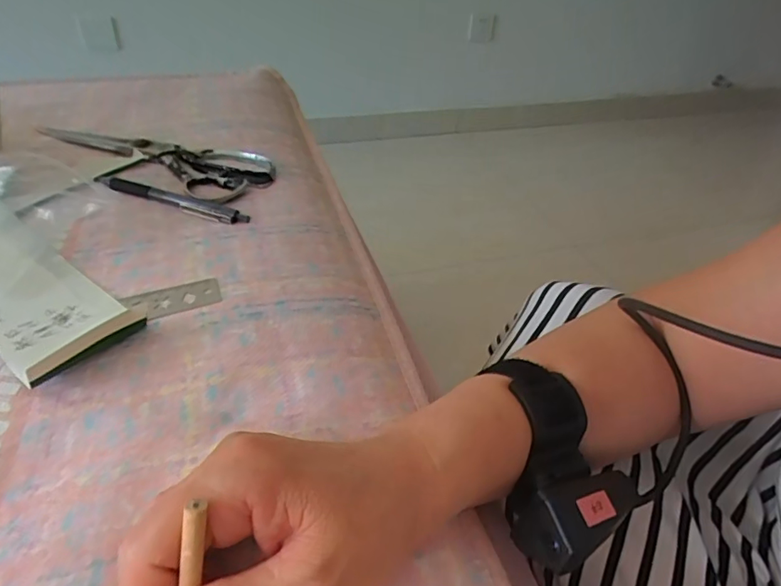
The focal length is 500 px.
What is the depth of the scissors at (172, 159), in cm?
50.2
